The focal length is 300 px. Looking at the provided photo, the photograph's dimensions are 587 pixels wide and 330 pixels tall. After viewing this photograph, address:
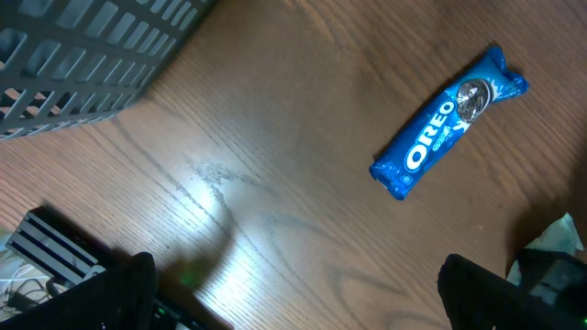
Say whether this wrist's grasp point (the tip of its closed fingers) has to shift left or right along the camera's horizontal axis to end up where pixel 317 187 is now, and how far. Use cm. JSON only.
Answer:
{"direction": "right", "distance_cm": 2.9}

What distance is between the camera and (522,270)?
36.1 centimetres

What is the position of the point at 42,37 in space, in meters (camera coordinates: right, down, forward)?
(-0.138, -0.070, 0.161)

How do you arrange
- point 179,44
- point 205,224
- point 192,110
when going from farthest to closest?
point 205,224 > point 192,110 > point 179,44

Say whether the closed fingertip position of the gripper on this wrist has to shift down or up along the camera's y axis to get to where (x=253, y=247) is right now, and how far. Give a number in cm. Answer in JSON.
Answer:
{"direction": "down", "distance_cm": 7.4}

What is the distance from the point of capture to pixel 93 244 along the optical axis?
385 mm

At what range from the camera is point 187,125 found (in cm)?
36.2

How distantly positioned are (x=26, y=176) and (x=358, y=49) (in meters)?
0.442

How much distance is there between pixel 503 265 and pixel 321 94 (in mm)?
325

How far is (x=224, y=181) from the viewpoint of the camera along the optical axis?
37.3 centimetres

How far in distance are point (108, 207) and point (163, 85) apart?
17.3 cm

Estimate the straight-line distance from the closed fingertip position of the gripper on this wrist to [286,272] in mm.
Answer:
316

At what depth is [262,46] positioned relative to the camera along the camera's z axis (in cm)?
34.6

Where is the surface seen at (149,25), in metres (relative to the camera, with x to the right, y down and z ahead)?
(-0.118, -0.113, 0.237)

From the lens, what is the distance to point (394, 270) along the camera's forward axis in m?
0.390

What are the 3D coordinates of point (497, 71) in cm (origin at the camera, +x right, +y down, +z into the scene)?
(22.1, -10.2, 32.3)

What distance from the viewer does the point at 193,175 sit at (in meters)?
0.372

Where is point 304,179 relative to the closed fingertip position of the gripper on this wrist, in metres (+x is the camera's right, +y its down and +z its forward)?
(0.012, -0.017, 0.276)

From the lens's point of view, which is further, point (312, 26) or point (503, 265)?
point (503, 265)

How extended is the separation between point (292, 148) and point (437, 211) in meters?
0.200

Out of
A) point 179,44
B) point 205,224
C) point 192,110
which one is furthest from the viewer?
point 205,224

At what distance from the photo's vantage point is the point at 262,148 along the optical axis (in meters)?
0.365

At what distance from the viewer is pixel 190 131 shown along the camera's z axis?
363 millimetres

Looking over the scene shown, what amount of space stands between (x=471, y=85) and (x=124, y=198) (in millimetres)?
434

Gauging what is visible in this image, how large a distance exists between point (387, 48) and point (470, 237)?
0.859ft

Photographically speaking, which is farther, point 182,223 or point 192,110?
point 182,223

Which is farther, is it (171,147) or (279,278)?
(279,278)
